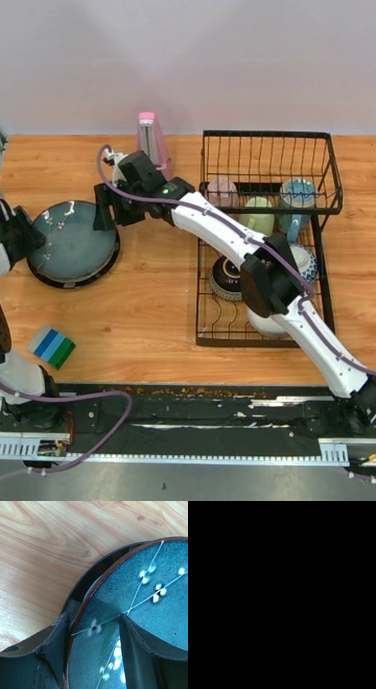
The top plate at (x=178, y=602): still ahead of the fingertips after they advance 0.4 inches in the direction they face?
yep
By how much, and which way, is the top plate at (x=178, y=602) off to the side of the gripper (inches)? Number only. Count right as positive.
3.4
